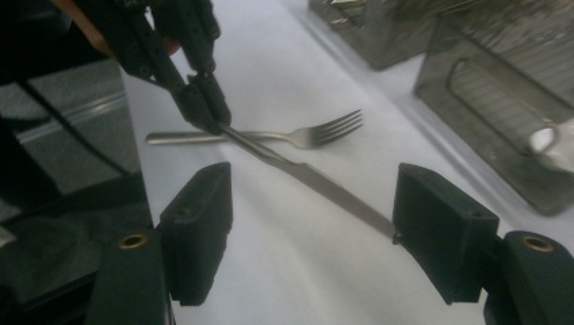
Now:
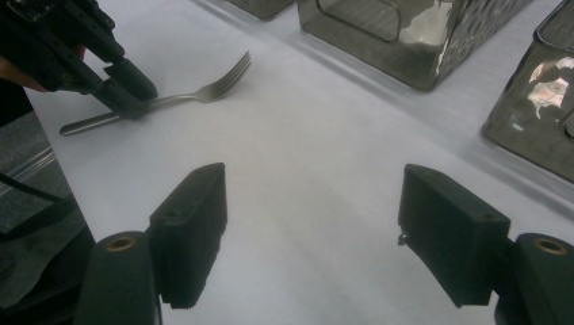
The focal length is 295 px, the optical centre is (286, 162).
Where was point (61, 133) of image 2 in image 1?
[147, 140]
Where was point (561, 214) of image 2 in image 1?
out of view
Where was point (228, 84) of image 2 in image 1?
[328, 136]
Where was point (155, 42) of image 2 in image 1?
[255, 60]
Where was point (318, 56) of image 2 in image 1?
[428, 131]
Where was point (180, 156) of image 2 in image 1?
[264, 204]
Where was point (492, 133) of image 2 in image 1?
out of view
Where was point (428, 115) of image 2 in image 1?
hidden
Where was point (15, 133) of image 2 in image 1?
[80, 76]
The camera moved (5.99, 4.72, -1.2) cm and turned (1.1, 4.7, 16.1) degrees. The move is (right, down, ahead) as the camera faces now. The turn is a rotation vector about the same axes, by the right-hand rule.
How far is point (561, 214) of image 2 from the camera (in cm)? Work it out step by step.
Match in image 1: out of view, so can't triangulate
Estimated depth ≈ 16.9 cm
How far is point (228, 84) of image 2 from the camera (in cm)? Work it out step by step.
Match in image 1: (328, 136)
Lens distortion: small
Without the rotation = (328, 136) rotated by (-1.1, -4.7, -16.1) degrees = (296, 135)
Shift in x = 296 − 228 = 68 px
Pixels from centre = 296 − 286 = 10 px
Depth = (focal length × move right − pixels from centre × move ahead) / shift = (295 × 5.99 − 10 × (-1.2)) / 68 = (1767.05 − (-12)) / 68 = 1779.05 / 68 = 26.2 cm
